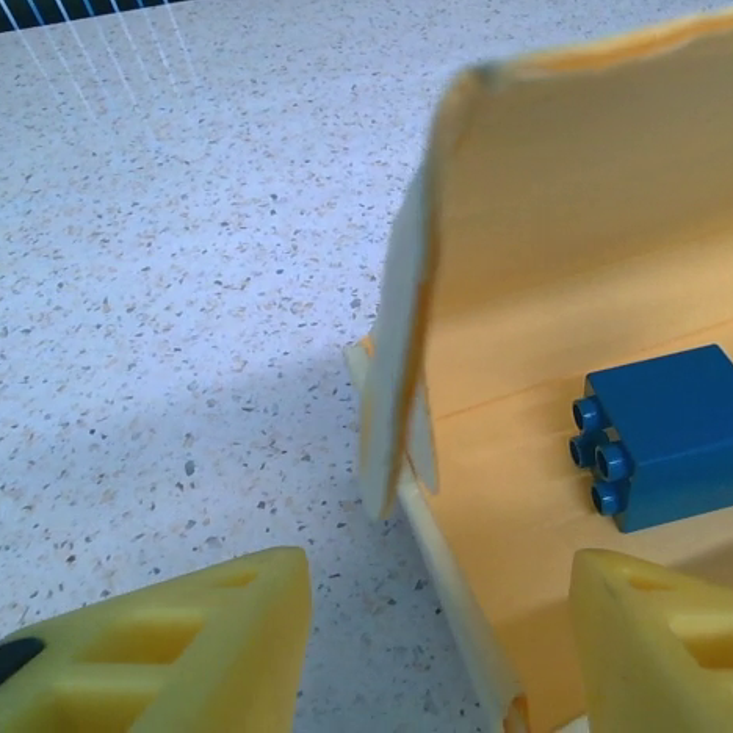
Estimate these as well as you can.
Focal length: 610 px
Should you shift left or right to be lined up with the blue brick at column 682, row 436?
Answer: right
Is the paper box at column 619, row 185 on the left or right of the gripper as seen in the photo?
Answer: right
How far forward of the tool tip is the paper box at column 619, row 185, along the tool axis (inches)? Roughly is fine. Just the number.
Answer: 2
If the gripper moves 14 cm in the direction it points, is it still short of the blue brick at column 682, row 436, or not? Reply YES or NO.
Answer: NO
